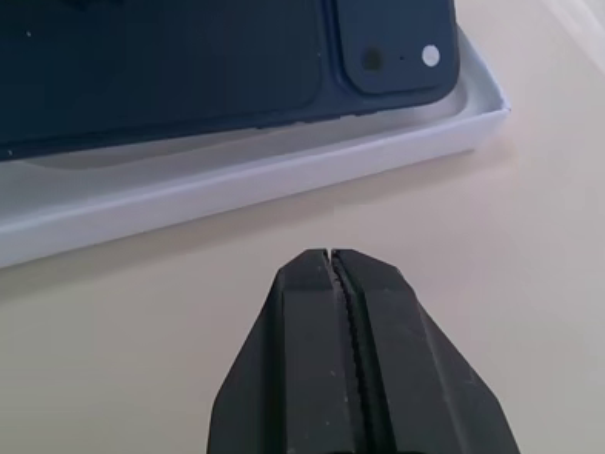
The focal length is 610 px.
The camera's distance to the point at column 336, row 6 is greater than its distance to the point at column 421, row 416 by 105 mm.
Going straight from the point at column 407, row 139 to the point at column 336, row 6 covers 55 mm.
The range from the camera to the point at column 70, row 257 is 168 mm.
Out of the point at column 407, row 139 and the point at column 364, row 50, the one further from the camera is the point at column 407, row 139.
The depth at the point at column 385, row 323 is 72 mm.
